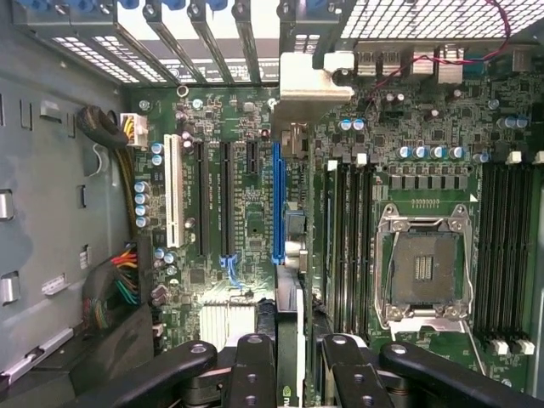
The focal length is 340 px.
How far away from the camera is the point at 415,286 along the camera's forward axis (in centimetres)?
26.7

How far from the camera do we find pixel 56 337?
0.596 feet

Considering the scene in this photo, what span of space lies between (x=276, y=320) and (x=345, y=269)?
5.88 inches

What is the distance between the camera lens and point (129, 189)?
0.850ft

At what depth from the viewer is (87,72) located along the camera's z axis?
8.30 inches

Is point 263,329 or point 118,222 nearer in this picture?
point 263,329

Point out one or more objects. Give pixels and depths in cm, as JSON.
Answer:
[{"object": "motherboard", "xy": [425, 195], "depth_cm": 26.2}, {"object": "card", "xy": [288, 319], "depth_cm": 12.8}]

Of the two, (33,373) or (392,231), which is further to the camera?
(392,231)

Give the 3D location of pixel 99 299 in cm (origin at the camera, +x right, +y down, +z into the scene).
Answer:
(-10.5, 5.6, 20.3)

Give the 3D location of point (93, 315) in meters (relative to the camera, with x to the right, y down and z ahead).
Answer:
(-0.109, 0.066, 0.203)

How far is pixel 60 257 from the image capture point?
18.8 cm

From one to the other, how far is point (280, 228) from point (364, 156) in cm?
8.2

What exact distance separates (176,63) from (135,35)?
43 mm

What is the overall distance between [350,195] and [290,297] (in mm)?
143

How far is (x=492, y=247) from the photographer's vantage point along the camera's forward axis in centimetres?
26.3

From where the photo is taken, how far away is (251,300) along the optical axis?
272 mm

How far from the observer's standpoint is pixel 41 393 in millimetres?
147

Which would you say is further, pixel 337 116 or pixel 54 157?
pixel 337 116
